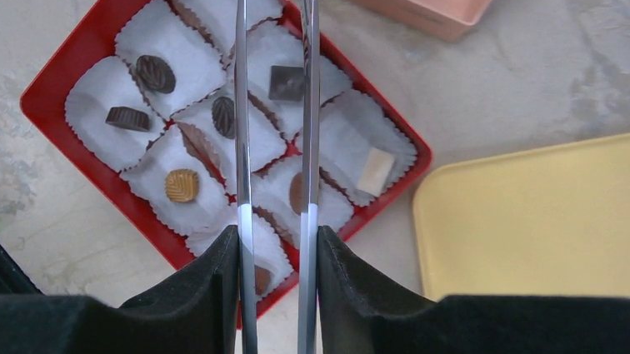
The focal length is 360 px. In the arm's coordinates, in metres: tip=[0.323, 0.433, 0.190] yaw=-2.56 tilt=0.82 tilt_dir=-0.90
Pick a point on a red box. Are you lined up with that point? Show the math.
Red box: at (88, 45)
Going straight down, the gripper lands at: (297, 197)
Gap right in the picture ≈ -0.161 m
Gap up in the picture ≈ 0.120 m
Picture right, in the arm's axes = (cos(yaw), sin(yaw)) = (cos(-2.56), sin(-2.56)) = (-0.836, -0.549)
Picture up, in the arm's axes = (-sin(yaw), cos(yaw)) = (0.549, -0.836)
Move = gap right × picture right + gap up × picture up = -0.161 × (-0.836, -0.549) + 0.120 × (0.549, -0.836) = (0.200, -0.012) m
New position = tip + move = (0.323, 0.433) + (0.200, -0.012) = (0.523, 0.421) m
Distance to move = √(0.200² + (-0.012)²) = 0.200 m
Lined up (within 0.02 m)? 0.200 ≥ 0.02, so no
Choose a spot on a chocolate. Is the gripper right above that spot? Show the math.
Chocolate: at (152, 70)
Going straight down, the gripper lands at: (297, 197)
Gap right in the picture ≈ -0.122 m
Gap up in the picture ≈ 0.106 m
Picture right, in the arm's axes = (cos(yaw), sin(yaw)) = (cos(-2.56), sin(-2.56)) = (-0.836, -0.549)
Picture up, in the arm's axes = (-sin(yaw), cos(yaw)) = (0.549, -0.836)
Move = gap right × picture right + gap up × picture up = -0.122 × (-0.836, -0.549) + 0.106 × (0.549, -0.836) = (0.160, -0.022) m
New position = tip + move = (0.323, 0.433) + (0.160, -0.022) = (0.483, 0.411) m
Distance to move = √(0.160² + (-0.022)²) = 0.162 m
Lined up (within 0.02 m)? 0.162 ≥ 0.02, so no
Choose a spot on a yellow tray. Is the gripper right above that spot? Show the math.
Yellow tray: at (522, 213)
Going straight down, the gripper lands at: (297, 197)
Gap right in the picture ≈ 0.188 m
Gap up in the picture ≈ -0.012 m
Picture right, in the arm's axes = (cos(yaw), sin(yaw)) = (cos(-2.56), sin(-2.56)) = (-0.836, -0.549)
Picture up, in the arm's axes = (-sin(yaw), cos(yaw)) = (0.549, -0.836)
Move = gap right × picture right + gap up × picture up = 0.188 × (-0.836, -0.549) + (-0.012) × (0.549, -0.836) = (-0.164, -0.093) m
New position = tip + move = (0.323, 0.433) + (-0.164, -0.093) = (0.159, 0.340) m
Distance to move = √((-0.164)² + (-0.093)²) = 0.189 m
Lined up (within 0.02 m)? 0.189 ≥ 0.02, so no
